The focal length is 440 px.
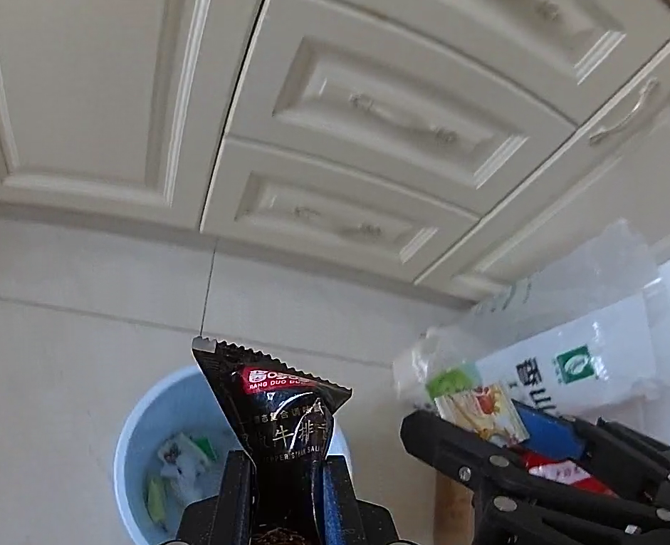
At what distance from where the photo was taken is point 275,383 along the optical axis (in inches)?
4.44

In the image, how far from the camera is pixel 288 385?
112mm

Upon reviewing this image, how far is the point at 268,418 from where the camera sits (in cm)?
10.8

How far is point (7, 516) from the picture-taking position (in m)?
0.455

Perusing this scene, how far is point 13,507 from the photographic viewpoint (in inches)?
18.34

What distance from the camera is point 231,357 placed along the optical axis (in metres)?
0.116

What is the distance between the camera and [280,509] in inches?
3.86

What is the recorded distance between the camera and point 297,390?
0.365ft
